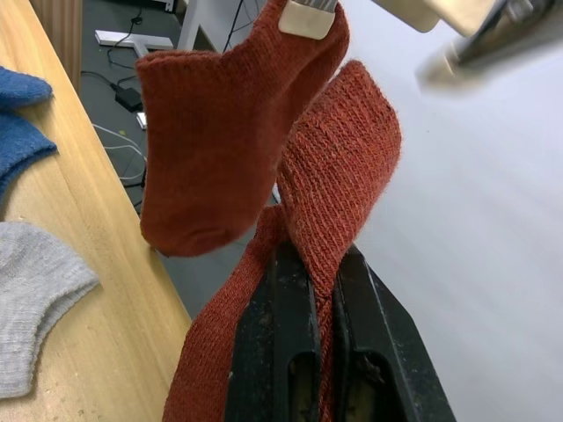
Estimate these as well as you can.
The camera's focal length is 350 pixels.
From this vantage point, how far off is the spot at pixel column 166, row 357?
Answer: That's 7.8 inches.
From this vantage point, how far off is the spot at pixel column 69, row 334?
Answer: That's 7.2 inches.
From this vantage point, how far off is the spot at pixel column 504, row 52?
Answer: That's 4.1 inches.
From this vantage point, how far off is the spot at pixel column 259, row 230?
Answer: That's 3.8 inches.
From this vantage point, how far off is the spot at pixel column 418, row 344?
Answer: That's 2.4 inches.
